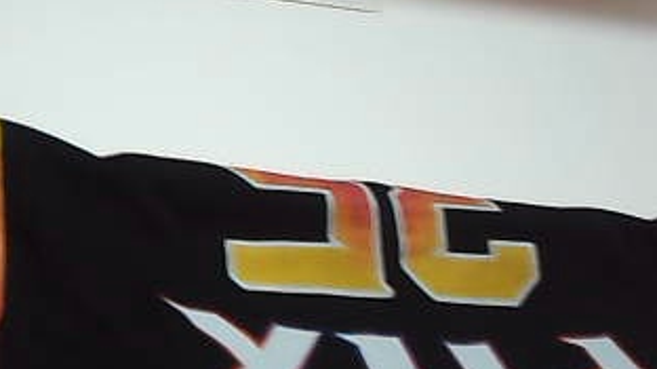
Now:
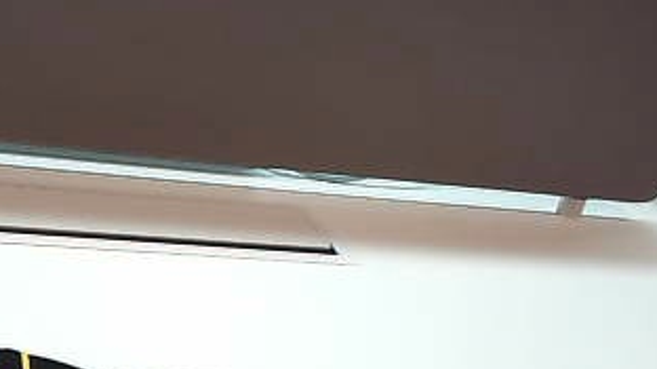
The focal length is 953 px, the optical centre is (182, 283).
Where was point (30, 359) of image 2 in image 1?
[0, 124]
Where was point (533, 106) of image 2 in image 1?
out of view
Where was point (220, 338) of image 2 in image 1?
[215, 98]
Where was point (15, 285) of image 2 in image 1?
out of view
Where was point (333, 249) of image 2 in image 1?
out of view
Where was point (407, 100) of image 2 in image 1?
out of view
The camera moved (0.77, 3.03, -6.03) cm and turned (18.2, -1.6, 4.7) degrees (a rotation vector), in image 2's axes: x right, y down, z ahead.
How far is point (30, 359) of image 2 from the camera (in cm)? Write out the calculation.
Same point in image 1: (0, 124)
Lens distortion: small
Without the rotation = (0, 124) rotated by (-18.2, 1.6, -4.7) degrees = (28, 443)
Shift in y = 443 − 359 = 84 px
Pixels from centre = 443 − 283 = 160 px
Depth = (focal length × move down − pixels from centre × move ahead) ÷ shift = (953 × 3.03 − 160 × (-6.03)) ÷ 84 = (2887.59 − (-964.8)) ÷ 84 = 3852.39 ÷ 84 = 45.9 cm
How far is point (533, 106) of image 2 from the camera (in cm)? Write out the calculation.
Same point in image 1: out of view, so can't triangulate
Depth by eye ≈ 85.9 cm
